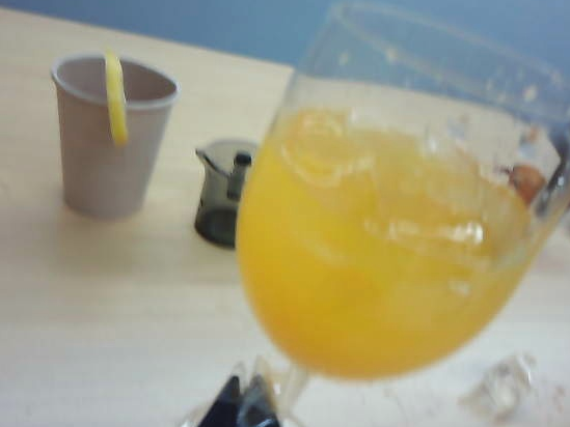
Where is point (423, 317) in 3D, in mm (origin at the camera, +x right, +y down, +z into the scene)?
(31, 24, 107)

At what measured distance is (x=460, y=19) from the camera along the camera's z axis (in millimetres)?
1766

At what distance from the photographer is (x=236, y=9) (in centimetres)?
160.6

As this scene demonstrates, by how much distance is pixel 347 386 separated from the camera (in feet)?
0.891

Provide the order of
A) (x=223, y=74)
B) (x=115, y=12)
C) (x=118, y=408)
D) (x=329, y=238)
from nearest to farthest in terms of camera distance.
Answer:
(x=329, y=238), (x=118, y=408), (x=223, y=74), (x=115, y=12)

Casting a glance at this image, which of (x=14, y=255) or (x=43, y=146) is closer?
(x=14, y=255)

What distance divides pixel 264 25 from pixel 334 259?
170.1 cm

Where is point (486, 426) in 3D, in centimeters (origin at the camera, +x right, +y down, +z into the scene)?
(11.8, 12.5, 27.8)

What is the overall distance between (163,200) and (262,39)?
146.1cm

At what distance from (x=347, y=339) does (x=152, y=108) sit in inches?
8.50

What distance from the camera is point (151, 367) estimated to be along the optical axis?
24.6cm

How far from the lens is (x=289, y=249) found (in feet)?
0.360

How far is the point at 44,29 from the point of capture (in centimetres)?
57.7

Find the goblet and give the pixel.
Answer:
[396,218]

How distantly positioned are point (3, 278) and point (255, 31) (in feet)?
5.129

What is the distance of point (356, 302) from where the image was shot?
0.345 ft

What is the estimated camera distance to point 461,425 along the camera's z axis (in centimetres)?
27.3

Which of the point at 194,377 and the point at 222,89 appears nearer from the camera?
the point at 194,377
